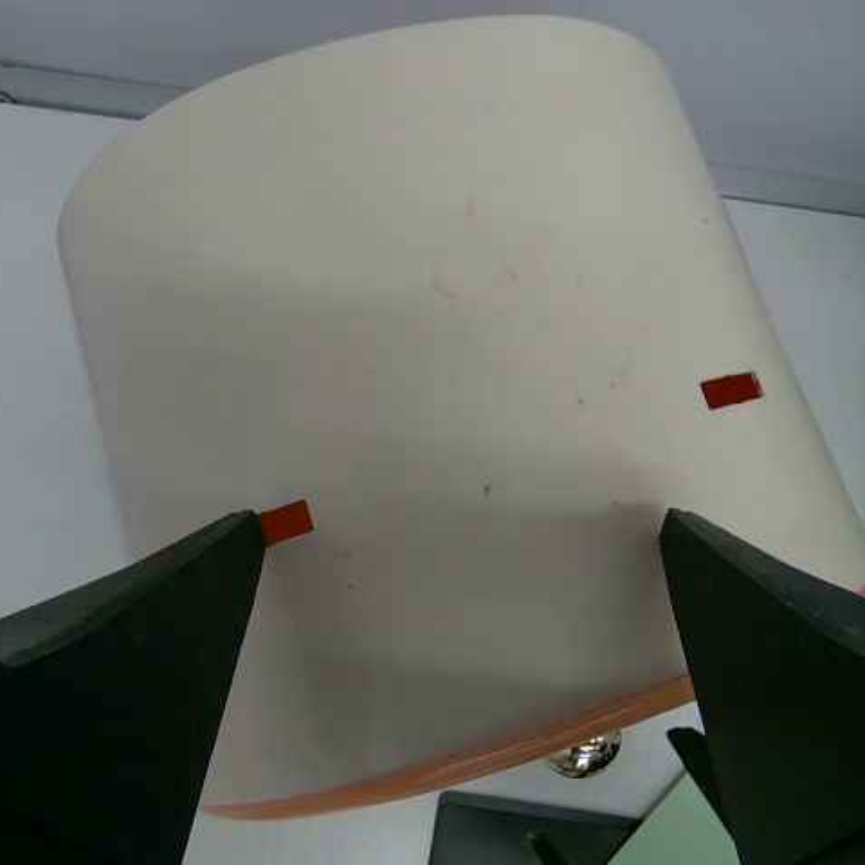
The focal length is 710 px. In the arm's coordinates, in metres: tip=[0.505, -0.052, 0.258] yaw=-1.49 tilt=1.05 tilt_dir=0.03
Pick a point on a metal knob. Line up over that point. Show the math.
Metal knob: pixel (581, 761)
Spot straight below the gripper: (459, 525)
Error right in the picture ~ 0.081 m
Error up in the picture ~ -0.113 m
Picture right, in the arm's axes = (cos(yaw), sin(yaw)) = (cos(-1.49), sin(-1.49)) = (0.081, -0.997)
Picture up, in the arm's axes = (-sin(yaw), cos(yaw)) = (0.997, 0.081)
Move = error right * picture right + error up * picture up = 0.081 * (0.081, -0.997) + (-0.113) * (0.997, 0.081) = (-0.106, -0.090) m
New position = tip + move = (0.505, -0.052) + (-0.106, -0.090) = (0.399, -0.142) m
Distance to move = sqrt((-0.106)**2 + (-0.090)**2) = 0.139 m
Lined up already (within 0.02 m)? 0.139 >= 0.02, so no
